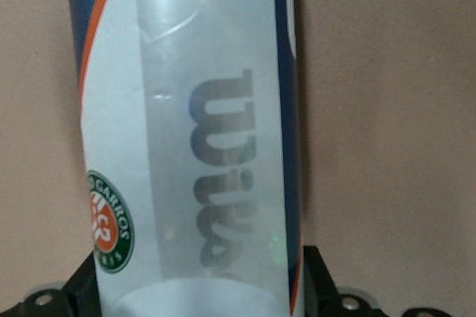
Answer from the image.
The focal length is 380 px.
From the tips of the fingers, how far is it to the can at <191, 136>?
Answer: The can at <191, 136> is 88 mm away.
